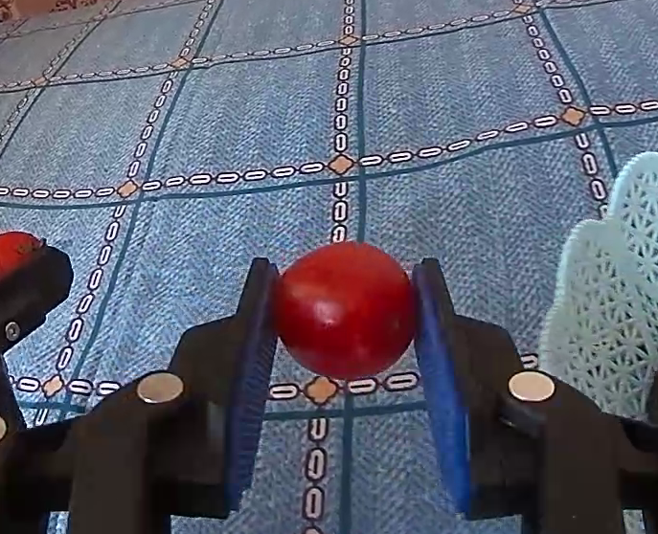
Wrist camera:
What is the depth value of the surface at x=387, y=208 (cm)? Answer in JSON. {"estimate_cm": 28.3}
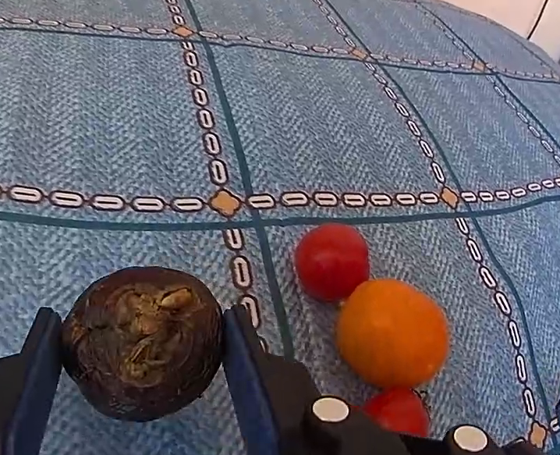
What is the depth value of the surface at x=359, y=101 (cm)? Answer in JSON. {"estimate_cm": 27.3}
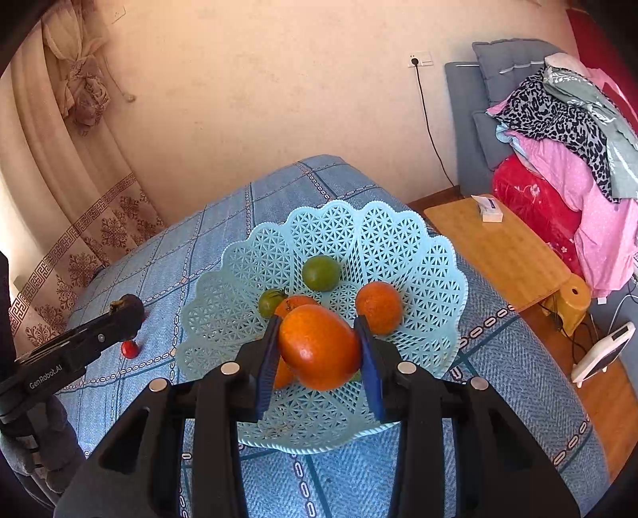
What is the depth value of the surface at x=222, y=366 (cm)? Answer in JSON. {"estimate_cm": 7.5}
